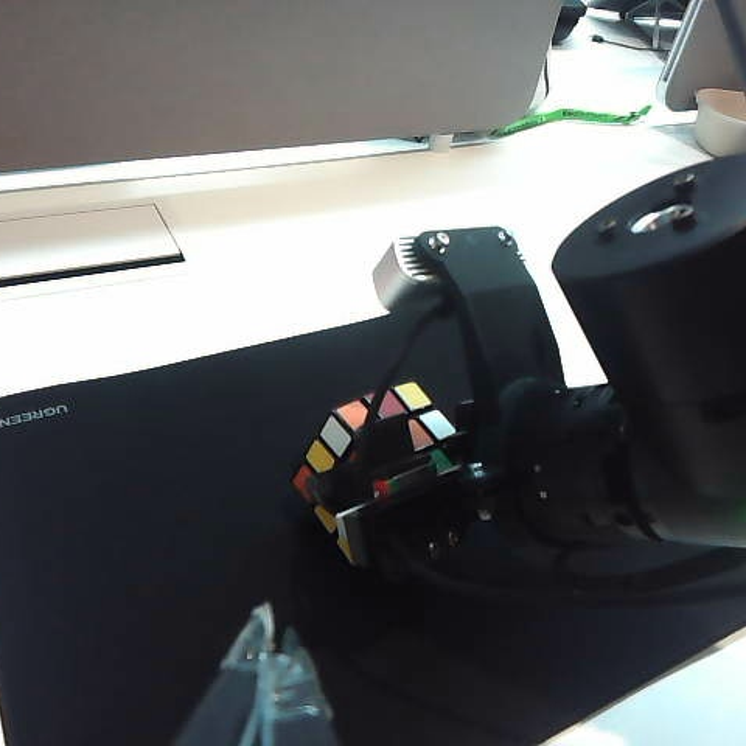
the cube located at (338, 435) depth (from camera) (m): 0.318
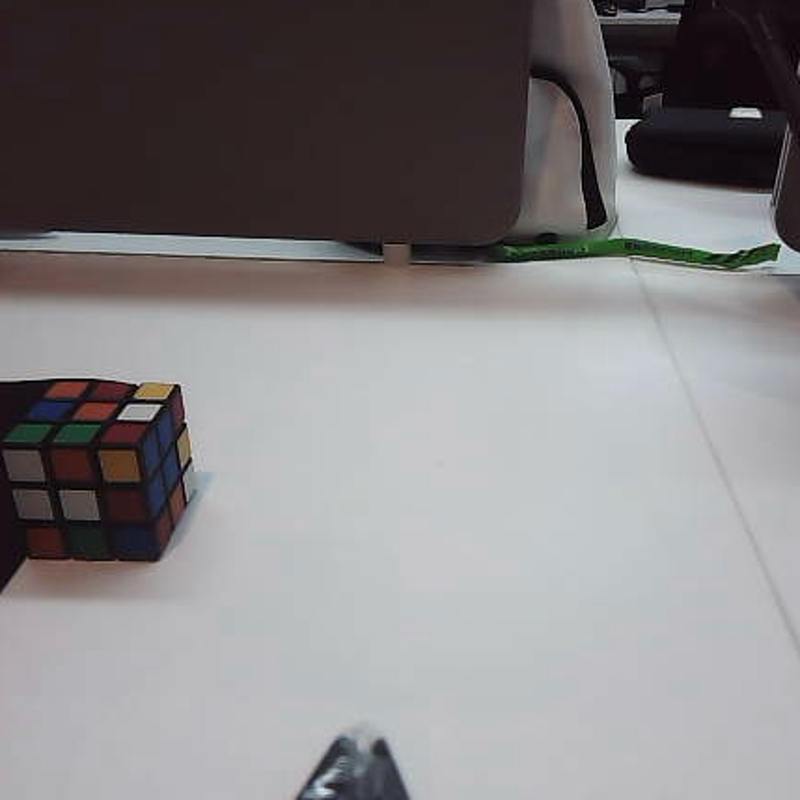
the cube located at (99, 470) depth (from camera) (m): 0.346
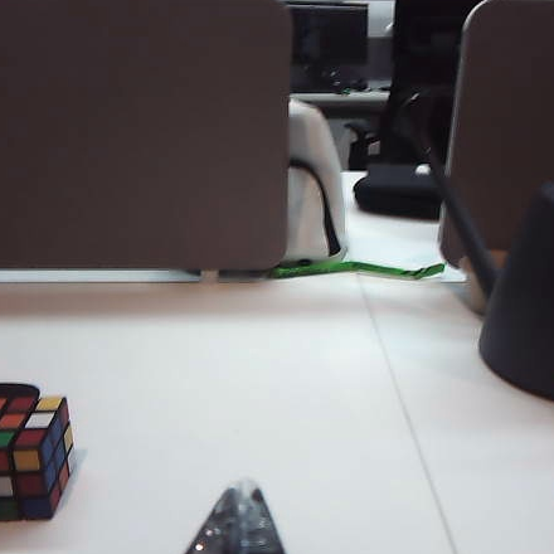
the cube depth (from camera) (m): 0.363
